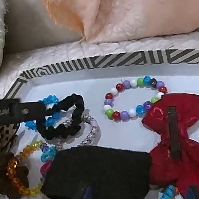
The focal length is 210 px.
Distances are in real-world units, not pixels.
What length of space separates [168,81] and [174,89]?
16 millimetres

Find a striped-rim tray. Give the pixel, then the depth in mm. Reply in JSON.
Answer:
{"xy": [168, 55], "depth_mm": 229}

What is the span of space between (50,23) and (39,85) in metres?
0.210

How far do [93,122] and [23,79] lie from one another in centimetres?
18.7

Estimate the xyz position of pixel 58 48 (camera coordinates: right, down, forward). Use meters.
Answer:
(-0.096, -0.119, 0.480)

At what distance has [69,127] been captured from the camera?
0.239 m

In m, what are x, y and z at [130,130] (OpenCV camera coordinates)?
(0.031, 0.032, 0.213)

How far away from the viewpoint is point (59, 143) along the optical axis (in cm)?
24.0

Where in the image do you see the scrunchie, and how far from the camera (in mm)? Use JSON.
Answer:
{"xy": [65, 115], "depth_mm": 274}

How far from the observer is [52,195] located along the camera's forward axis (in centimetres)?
17.0

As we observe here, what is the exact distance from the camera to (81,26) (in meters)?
0.416

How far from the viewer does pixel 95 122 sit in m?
0.232

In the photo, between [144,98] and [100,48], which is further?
[100,48]

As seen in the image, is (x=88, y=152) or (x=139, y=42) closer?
(x=88, y=152)

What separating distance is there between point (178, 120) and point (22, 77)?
0.274m

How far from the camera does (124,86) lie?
25.9 centimetres

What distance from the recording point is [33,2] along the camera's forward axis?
1.533ft

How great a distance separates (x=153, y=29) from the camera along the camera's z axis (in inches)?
12.41

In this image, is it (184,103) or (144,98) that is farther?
(144,98)
